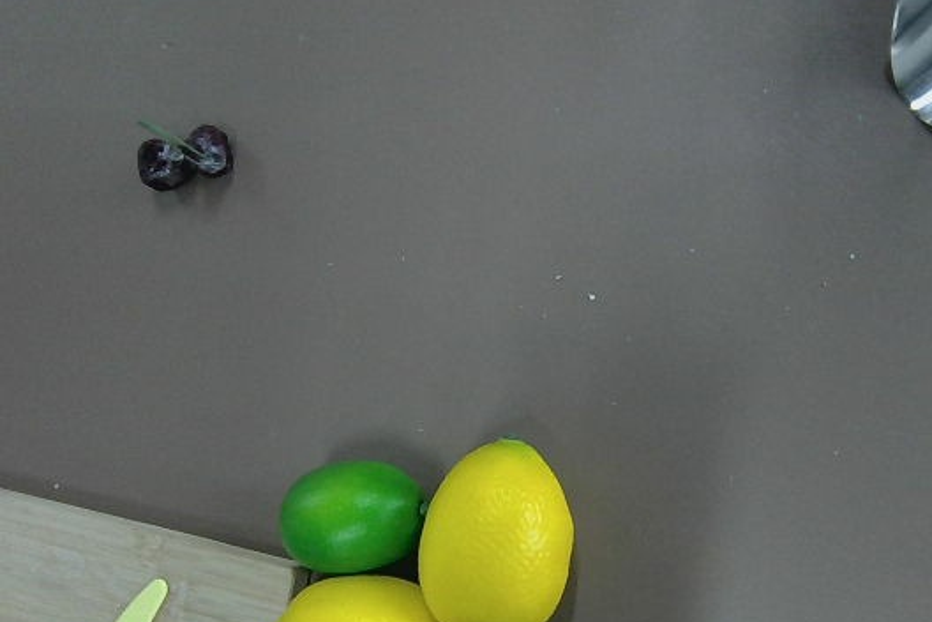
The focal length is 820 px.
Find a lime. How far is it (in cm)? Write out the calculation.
Pixel: (350, 516)
Opposite edges: (352, 462), (352, 571)
Apparent size = 571 - 462 = 109 px
Real size ≈ 5.0 cm
Depth = focal length · real size / apparent size = 820 · 5.0 / 109 = 37.6 cm
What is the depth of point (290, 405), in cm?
43.0
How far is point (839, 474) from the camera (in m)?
0.362
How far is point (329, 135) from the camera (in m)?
0.432
